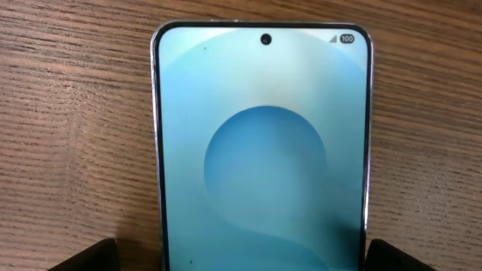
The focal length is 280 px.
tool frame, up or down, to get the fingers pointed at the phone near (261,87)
Up
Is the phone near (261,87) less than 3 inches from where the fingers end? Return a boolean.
True
